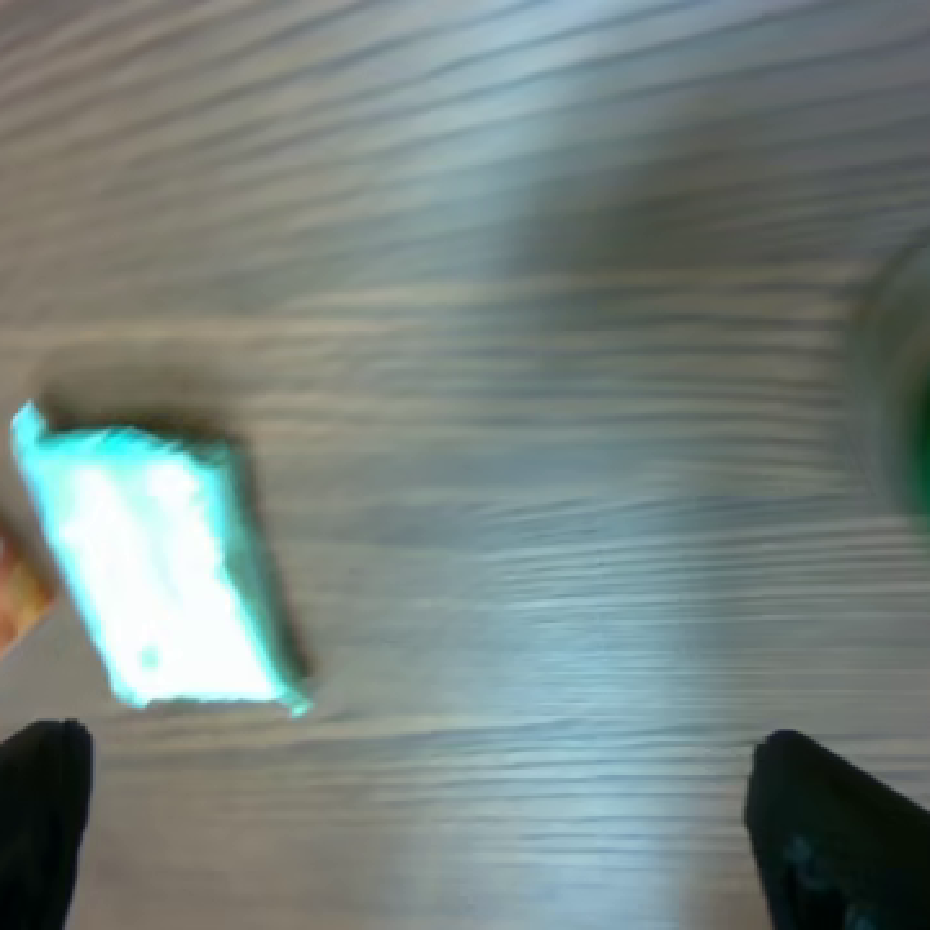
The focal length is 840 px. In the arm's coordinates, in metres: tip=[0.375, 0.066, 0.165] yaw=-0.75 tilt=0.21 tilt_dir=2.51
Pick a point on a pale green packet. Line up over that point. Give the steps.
Pale green packet: at (140, 494)
Spot straight below the gripper: (548, 331)
Error right in the picture: about -0.124 m
Error up in the picture: about -0.056 m
Picture right, in the arm's axes = (cos(yaw), sin(yaw)) = (cos(-0.75), sin(-0.75)) = (0.732, -0.682)
Picture up, in the arm's axes = (-sin(yaw), cos(yaw)) = (0.682, 0.732)
Move = error right * picture right + error up * picture up = -0.124 * (0.732, -0.682) + (-0.056) * (0.682, 0.732) = (-0.129, 0.044) m
Target = tip + move = (0.375, 0.066) + (-0.129, 0.044) = (0.246, 0.110) m
Distance to move = sqrt((-0.129)^2 + 0.044^2) = 0.136 m
Lined up already (within 0.02 m)? 0.136 >= 0.02, so no
